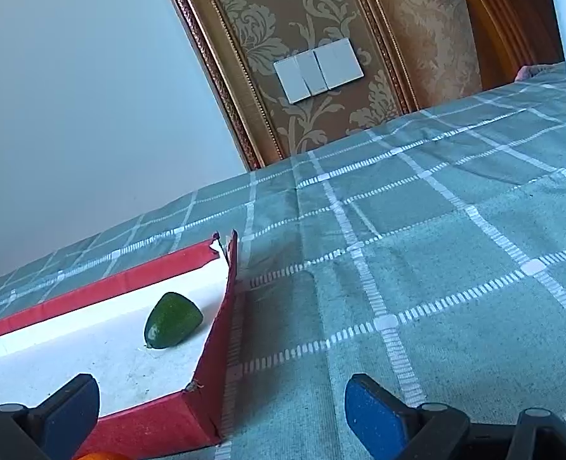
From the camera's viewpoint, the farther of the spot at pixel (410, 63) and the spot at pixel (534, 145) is the spot at pixel (410, 63).
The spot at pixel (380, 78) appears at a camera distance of 0.964m.
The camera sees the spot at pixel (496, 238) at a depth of 0.283m.
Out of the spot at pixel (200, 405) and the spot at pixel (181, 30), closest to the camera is the spot at pixel (200, 405).
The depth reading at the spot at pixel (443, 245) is 0.301m.
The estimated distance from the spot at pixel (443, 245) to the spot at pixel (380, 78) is 0.748m.
